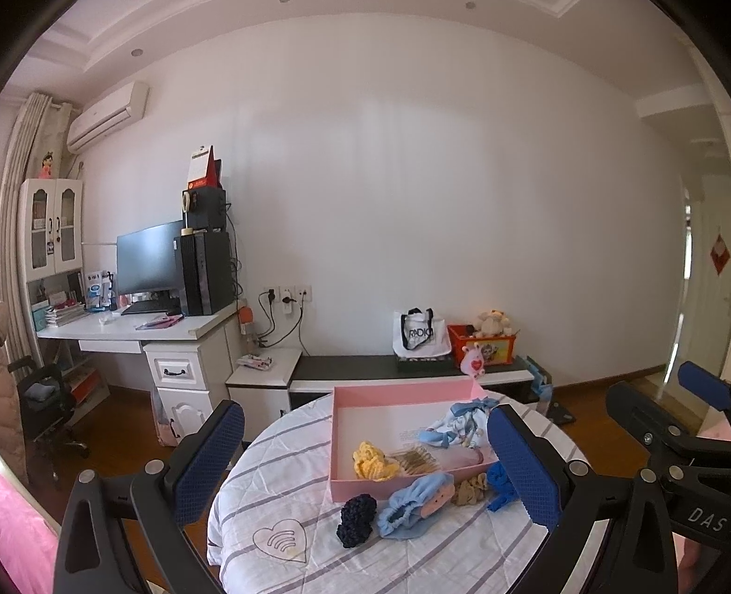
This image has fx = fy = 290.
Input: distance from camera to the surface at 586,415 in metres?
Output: 1.51
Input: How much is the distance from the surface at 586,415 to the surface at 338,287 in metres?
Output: 1.95
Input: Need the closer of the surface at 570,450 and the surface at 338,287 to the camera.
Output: surface at 570,450
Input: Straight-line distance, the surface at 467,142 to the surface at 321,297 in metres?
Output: 1.30
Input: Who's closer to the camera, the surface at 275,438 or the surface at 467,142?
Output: surface at 275,438
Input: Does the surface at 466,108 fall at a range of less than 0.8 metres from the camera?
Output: no
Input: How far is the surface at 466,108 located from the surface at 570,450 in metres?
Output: 1.88
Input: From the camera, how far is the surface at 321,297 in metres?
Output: 1.71
